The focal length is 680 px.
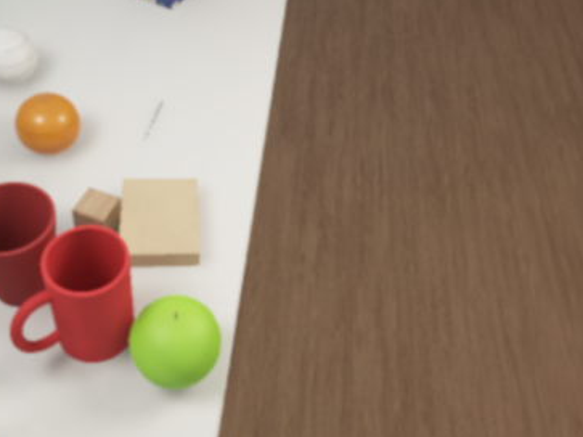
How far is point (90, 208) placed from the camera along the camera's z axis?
0.626 m

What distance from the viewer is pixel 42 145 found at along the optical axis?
2.194 ft

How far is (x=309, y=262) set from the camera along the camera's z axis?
1.781 metres

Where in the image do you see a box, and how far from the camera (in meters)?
[161, 222], 0.640 meters

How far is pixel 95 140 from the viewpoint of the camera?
0.727m

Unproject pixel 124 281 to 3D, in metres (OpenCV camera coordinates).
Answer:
(-0.126, 0.048, 0.512)

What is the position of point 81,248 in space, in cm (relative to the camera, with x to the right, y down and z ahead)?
(-17.0, 2.4, 54.4)

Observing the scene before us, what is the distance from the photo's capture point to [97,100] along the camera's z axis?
30.22 inches

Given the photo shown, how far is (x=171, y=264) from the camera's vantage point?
2.074ft

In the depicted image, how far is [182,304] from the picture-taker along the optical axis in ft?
1.759

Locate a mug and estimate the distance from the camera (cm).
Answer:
(82, 315), 50.9 cm

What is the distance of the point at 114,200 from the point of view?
0.635 meters
